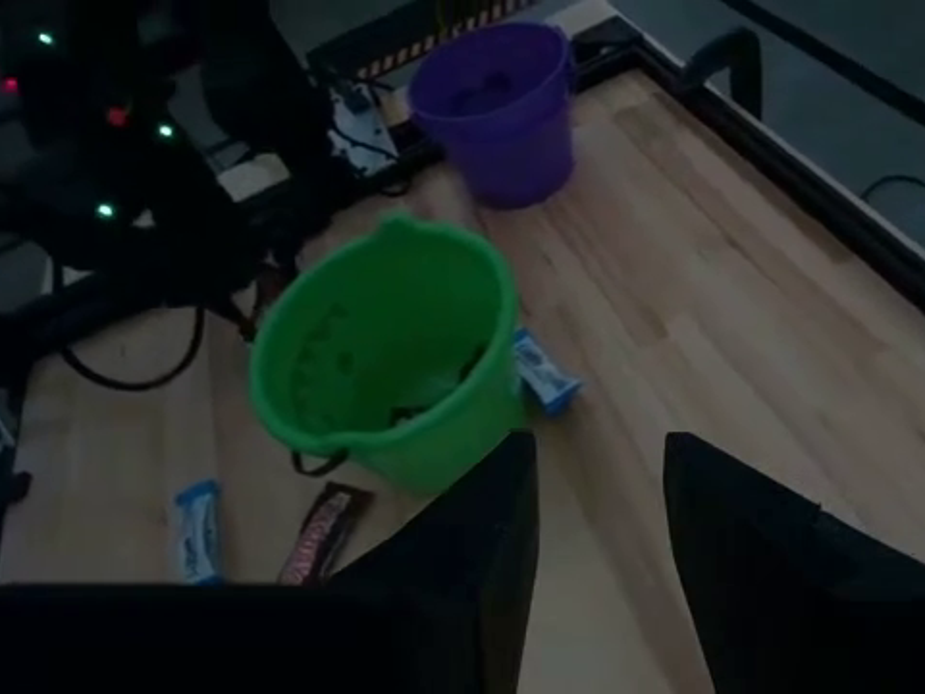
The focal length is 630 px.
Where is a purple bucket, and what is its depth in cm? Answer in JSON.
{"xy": [492, 83], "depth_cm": 61.7}
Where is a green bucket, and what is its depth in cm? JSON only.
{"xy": [384, 384], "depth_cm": 46.4}
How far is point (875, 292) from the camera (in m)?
0.455
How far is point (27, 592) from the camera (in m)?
0.035
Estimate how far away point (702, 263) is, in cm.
50.9
